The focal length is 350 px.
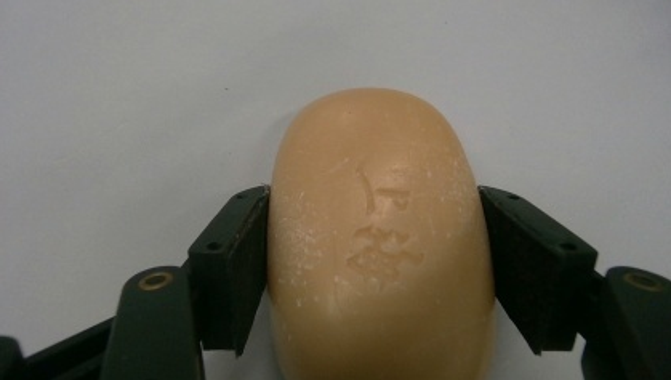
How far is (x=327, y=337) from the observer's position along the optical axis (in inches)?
2.62

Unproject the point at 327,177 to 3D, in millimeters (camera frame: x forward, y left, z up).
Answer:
(79, 2, 3)

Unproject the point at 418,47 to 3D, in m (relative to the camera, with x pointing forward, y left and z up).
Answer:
(0.137, -0.033, 0.056)

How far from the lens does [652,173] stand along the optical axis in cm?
11.8

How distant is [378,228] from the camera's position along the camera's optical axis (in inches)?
2.84

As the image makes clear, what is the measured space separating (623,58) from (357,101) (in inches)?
4.80

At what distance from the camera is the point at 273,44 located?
0.136 m

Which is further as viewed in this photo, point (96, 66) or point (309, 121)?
point (96, 66)

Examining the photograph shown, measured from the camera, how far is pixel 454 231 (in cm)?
7.5

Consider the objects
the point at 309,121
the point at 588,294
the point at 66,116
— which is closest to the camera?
the point at 588,294

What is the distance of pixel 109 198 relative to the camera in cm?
11.2

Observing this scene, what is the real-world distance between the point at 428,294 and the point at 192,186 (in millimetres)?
82

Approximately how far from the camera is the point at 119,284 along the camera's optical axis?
10.2cm

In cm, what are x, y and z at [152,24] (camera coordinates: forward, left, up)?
(13.9, 7.3, 6.6)

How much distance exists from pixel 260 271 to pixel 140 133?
75 mm

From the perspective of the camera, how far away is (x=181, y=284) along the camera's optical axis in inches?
2.49

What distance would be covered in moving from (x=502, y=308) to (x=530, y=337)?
0.015m

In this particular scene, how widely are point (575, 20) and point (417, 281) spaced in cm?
14.4

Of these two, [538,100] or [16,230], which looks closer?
[16,230]

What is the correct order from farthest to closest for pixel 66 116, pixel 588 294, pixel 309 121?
pixel 66 116 > pixel 309 121 > pixel 588 294

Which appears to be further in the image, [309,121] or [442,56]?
[442,56]

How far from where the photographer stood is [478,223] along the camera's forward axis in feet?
0.266
